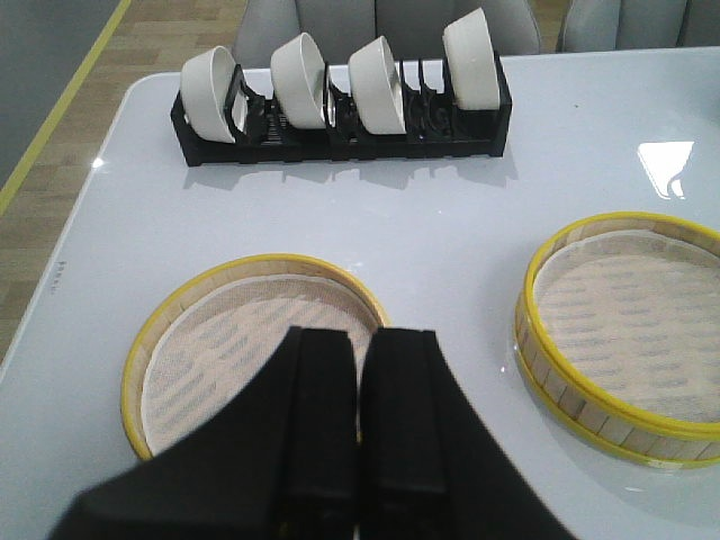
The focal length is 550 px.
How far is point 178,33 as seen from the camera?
2559 millimetres

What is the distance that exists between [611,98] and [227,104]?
0.508 metres

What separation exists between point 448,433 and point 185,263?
1.830 ft

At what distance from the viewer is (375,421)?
86 millimetres

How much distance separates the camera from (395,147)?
0.681 metres

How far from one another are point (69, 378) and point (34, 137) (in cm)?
184.5

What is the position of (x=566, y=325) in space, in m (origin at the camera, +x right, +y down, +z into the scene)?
(0.181, 0.071, 0.487)

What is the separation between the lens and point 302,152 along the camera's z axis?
0.690m

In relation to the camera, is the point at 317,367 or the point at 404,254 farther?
the point at 404,254

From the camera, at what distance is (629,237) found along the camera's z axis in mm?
536

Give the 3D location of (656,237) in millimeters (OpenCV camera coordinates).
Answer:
(283, -7, 532)

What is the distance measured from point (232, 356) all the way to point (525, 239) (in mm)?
329

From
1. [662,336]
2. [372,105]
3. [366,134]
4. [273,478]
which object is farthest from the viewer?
[366,134]

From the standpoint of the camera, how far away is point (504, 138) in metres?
0.673

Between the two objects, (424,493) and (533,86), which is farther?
(533,86)

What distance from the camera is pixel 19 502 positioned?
17.49 inches

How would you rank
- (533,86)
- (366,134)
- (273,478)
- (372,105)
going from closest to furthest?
(273,478) → (372,105) → (366,134) → (533,86)

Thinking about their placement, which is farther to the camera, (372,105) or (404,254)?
(372,105)

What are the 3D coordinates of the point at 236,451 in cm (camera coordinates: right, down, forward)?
(-1.6, 2.7, 7.3)

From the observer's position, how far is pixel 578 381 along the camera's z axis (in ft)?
1.357

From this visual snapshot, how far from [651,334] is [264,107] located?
529 millimetres

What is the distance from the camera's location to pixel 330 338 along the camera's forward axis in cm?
10.9

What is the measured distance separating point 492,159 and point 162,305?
0.423 m
